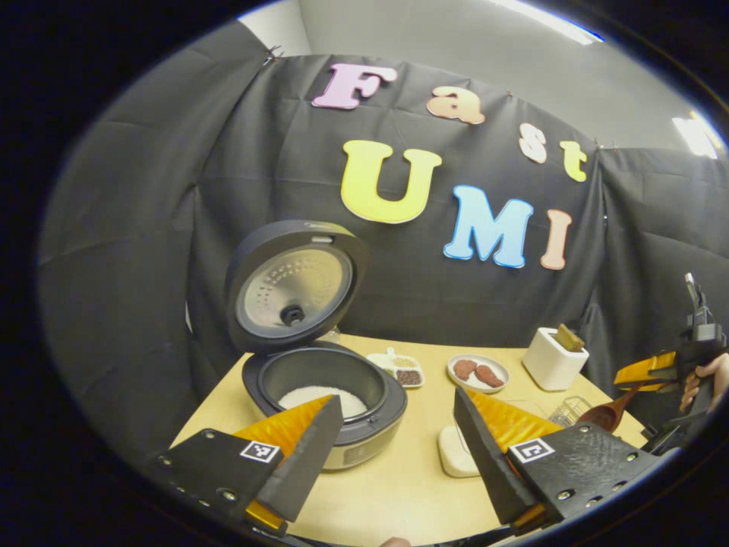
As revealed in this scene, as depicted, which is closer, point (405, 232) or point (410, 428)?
point (410, 428)

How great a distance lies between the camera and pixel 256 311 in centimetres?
37.0

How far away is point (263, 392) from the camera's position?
0.306m

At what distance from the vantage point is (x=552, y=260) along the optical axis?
0.848m

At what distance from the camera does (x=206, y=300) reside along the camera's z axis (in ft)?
2.682

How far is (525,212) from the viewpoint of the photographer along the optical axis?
81.1 centimetres

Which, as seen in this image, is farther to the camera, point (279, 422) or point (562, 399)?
point (562, 399)

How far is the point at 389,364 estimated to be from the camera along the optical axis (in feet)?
2.265

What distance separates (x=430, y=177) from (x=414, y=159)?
0.316ft

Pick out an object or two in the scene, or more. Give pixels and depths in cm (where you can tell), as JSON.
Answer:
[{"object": "rice cooker", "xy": [367, 425], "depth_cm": 28.4}, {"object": "white block", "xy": [455, 452], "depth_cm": 32.2}, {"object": "wooden spoon", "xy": [607, 414]}]

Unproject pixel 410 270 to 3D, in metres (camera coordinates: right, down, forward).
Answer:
(0.164, -0.014, 0.856)

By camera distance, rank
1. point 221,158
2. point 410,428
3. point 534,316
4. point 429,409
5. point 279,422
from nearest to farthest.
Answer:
1. point 279,422
2. point 410,428
3. point 429,409
4. point 221,158
5. point 534,316

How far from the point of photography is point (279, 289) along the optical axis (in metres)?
0.386

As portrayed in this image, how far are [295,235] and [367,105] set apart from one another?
813 mm

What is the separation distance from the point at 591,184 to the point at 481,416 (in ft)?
4.741

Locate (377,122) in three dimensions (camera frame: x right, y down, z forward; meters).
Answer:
(0.024, -0.647, 0.753)

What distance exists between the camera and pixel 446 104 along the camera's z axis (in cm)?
72.4

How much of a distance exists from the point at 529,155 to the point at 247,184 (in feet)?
3.807
